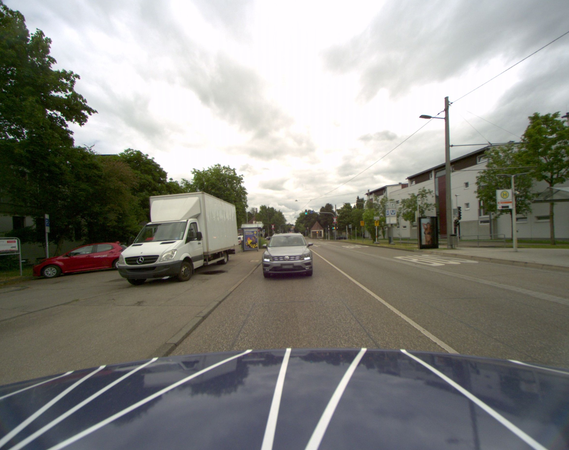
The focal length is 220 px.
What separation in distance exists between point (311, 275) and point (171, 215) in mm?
5775

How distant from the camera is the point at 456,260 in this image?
37.4ft

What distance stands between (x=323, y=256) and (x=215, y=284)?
10.3 m

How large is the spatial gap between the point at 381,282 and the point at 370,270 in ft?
8.05

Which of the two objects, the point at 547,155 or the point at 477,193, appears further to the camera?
the point at 477,193

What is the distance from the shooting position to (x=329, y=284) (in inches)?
285

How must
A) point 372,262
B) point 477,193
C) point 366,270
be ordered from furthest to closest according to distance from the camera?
point 477,193 > point 372,262 > point 366,270

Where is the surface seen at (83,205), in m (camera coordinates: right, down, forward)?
(-12.16, -1.11, 13.81)

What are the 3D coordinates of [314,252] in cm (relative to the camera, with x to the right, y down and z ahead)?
(273, 250, 1995)

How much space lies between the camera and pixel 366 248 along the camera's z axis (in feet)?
71.8

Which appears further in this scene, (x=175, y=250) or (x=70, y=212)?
(x=70, y=212)

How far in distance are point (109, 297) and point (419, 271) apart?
1106 centimetres

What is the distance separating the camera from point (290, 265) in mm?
7637

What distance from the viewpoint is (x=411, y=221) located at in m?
34.6

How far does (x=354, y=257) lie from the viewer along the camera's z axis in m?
15.2

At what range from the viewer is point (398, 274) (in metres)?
8.68

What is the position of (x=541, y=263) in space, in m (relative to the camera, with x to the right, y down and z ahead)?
(9.90, 1.49, 8.31)

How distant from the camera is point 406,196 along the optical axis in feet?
135

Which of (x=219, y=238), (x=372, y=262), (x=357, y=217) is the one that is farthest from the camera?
(x=357, y=217)

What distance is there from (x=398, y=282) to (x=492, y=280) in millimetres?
3092

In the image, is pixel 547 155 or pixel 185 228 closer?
pixel 185 228

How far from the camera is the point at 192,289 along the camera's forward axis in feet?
23.1

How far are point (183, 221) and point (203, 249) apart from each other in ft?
4.62
